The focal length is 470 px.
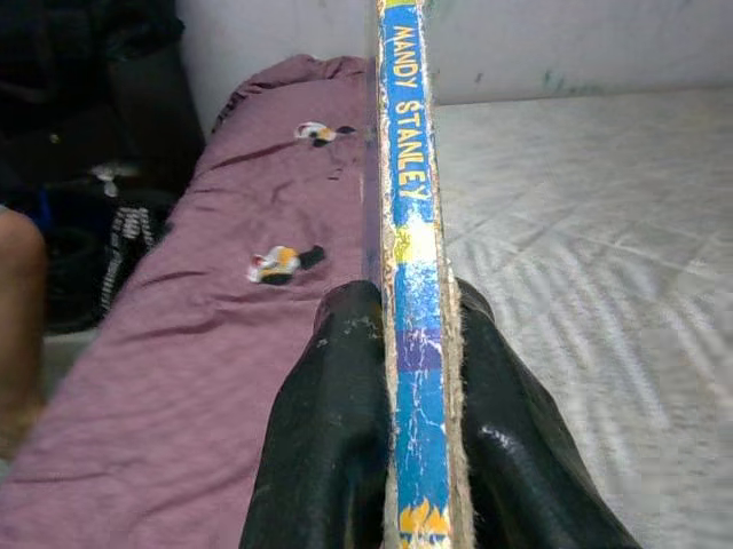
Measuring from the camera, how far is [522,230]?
75.2 centimetres

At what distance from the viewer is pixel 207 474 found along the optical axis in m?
0.426

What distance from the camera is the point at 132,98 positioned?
0.979 metres

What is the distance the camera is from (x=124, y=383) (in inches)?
20.83

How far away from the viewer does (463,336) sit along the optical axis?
0.071 m

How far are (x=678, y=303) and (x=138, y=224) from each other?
1.034 metres

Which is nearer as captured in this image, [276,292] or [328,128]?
[276,292]

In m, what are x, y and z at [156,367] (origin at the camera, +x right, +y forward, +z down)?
(-0.252, 0.544, 0.109)

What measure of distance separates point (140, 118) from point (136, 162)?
0.320 feet

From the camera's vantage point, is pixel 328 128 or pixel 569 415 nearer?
pixel 569 415

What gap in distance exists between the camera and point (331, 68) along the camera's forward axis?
119.9 centimetres

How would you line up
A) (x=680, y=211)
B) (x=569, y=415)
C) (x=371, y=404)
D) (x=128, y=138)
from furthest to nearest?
(x=128, y=138) → (x=680, y=211) → (x=569, y=415) → (x=371, y=404)

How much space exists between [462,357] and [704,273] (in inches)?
28.24

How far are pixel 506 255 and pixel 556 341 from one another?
18.2cm

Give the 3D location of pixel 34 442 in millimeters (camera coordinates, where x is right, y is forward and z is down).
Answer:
(-351, 484, 175)

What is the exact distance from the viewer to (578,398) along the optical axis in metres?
0.488

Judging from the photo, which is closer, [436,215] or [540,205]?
[436,215]

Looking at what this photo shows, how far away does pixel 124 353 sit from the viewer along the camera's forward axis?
0.568 meters

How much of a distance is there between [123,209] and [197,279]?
0.508 meters

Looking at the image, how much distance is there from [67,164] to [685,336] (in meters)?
1.196

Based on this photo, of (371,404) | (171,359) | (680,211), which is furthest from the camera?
(680,211)

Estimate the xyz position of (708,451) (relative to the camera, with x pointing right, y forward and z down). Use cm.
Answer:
(31.4, 43.2, 16.4)

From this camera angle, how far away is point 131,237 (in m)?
1.048
